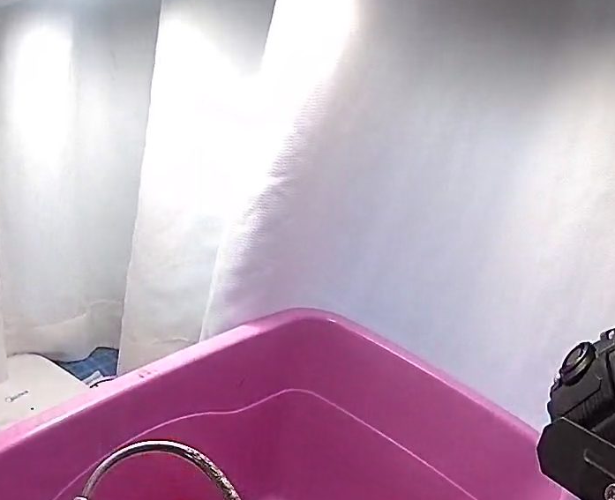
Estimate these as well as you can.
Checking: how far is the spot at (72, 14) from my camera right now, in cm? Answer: Depth: 42.2 centimetres.
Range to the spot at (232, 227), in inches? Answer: Roughly 13.9 inches from the viewpoint.
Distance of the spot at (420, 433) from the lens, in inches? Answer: It's roughly 14.7 inches from the lens.
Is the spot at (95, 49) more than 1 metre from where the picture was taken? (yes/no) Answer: No.
